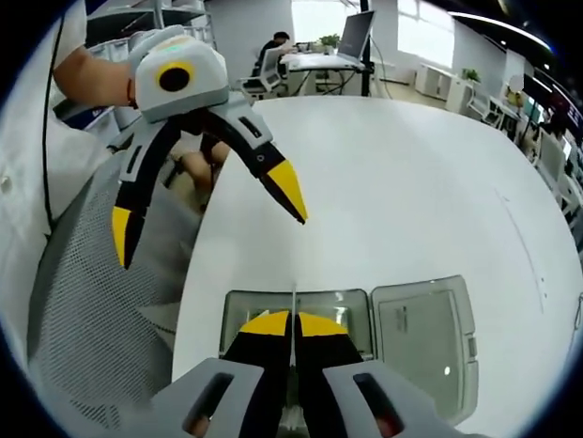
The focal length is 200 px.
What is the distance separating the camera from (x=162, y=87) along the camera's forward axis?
98 mm

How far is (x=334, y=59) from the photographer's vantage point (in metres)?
0.602

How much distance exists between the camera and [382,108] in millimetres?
485

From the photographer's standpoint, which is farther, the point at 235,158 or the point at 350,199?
the point at 235,158

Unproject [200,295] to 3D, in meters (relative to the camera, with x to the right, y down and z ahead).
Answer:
(-0.105, 0.087, 0.200)

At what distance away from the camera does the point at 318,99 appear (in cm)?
54.8

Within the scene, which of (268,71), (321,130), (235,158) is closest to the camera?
(235,158)

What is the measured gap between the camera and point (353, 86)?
1.812 m

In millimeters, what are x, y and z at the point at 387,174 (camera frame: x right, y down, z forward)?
(158, -74, 295)

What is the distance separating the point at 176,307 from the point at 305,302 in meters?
0.173

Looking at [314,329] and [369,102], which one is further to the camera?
[369,102]

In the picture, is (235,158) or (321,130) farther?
(321,130)

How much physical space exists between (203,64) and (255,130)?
0.072 m

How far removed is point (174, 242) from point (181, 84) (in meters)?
0.197

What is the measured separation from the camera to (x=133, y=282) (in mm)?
167

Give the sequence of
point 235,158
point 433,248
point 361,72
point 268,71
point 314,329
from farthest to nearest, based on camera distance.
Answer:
1. point 268,71
2. point 361,72
3. point 235,158
4. point 433,248
5. point 314,329

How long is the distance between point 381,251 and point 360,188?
106mm

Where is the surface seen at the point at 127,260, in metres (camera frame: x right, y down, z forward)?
(-0.133, 0.033, 0.117)

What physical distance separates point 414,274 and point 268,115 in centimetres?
50.0

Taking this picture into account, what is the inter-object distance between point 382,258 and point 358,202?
0.089m

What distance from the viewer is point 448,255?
0.195m

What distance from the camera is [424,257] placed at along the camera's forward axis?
0.200 meters

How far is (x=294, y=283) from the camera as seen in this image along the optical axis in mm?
201
